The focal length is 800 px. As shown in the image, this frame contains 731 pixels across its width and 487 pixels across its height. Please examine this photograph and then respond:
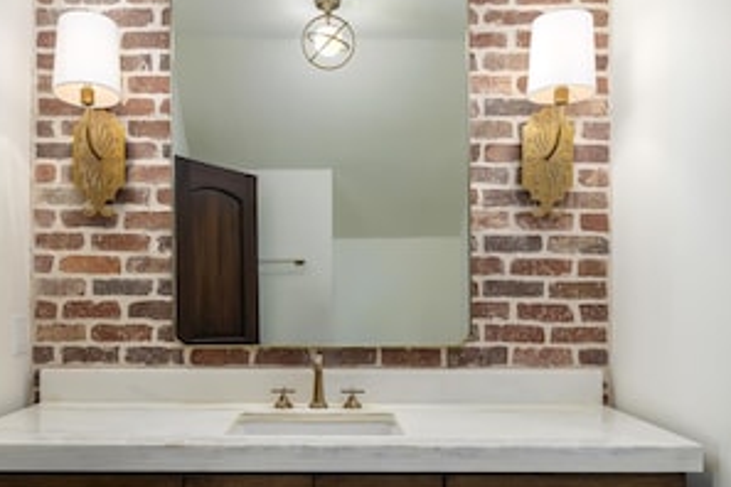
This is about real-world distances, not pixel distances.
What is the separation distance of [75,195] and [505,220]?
1348mm

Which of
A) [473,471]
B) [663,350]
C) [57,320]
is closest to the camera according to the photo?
[473,471]

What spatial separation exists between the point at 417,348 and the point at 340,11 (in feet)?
3.48

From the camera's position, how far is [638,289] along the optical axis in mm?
2282

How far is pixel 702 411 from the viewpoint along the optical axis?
1.85 metres

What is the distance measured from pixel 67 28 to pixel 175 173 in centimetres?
51

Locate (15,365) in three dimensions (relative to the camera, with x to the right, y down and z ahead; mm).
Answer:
(-1037, 364, 2320)

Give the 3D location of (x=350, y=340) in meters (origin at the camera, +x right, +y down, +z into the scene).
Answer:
(-0.05, 0.30, 2.44)

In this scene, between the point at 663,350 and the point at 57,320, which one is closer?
the point at 663,350

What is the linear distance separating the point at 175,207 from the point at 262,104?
0.42m

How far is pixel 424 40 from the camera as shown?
254 cm

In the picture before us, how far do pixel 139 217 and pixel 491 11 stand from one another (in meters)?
1.27

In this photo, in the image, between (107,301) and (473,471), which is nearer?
(473,471)

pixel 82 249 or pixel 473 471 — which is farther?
pixel 82 249

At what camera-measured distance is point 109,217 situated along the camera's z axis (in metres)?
2.51

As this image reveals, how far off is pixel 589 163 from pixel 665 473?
3.58 ft

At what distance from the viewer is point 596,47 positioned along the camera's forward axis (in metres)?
2.58

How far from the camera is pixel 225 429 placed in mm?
1959

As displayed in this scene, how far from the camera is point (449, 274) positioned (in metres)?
2.48

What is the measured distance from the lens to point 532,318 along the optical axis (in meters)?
2.50

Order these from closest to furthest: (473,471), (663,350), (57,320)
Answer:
1. (473,471)
2. (663,350)
3. (57,320)

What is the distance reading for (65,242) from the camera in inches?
98.4

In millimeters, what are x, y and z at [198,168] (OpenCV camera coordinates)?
(-521, -226, 2507)
